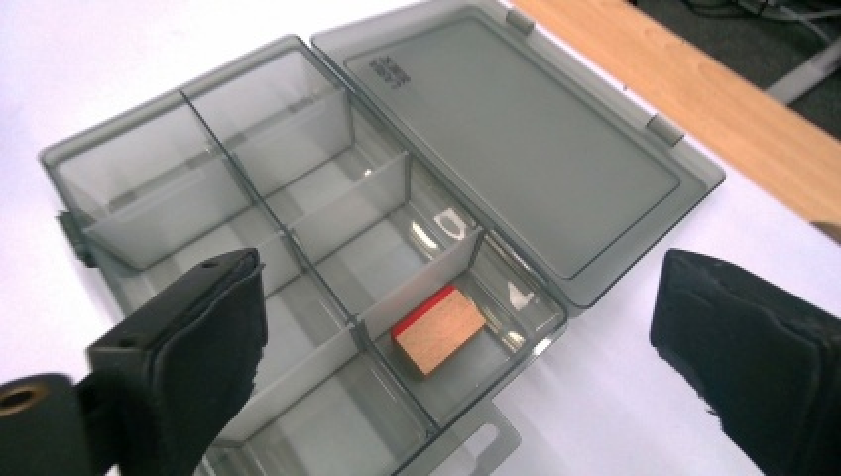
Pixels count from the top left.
In the image, should the small wooden block at pixel (439,326) move up or down to reach the box at pixel (419,155)?
Answer:
up
Considering only width, is the small wooden block at pixel (439,326) too wide to pass between fingers opened to 0.013 metres? Yes or no?
Answer:
Yes
